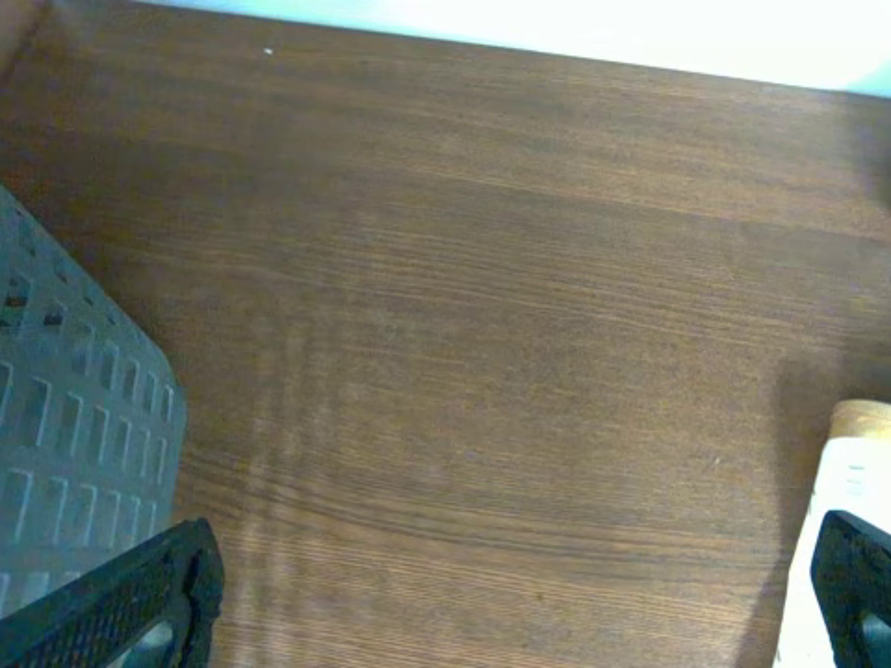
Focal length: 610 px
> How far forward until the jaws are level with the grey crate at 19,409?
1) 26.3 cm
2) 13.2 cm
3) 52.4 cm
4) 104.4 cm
2) 13.2 cm
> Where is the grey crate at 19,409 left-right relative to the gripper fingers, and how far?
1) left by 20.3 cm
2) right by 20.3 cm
1) left by 20.3 cm
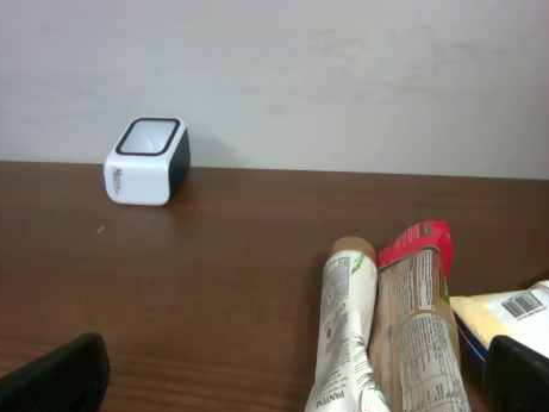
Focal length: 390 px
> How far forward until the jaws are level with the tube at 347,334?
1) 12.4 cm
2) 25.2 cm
1) 12.4 cm
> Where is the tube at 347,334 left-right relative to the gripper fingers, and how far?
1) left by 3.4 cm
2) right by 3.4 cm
2) right by 3.4 cm
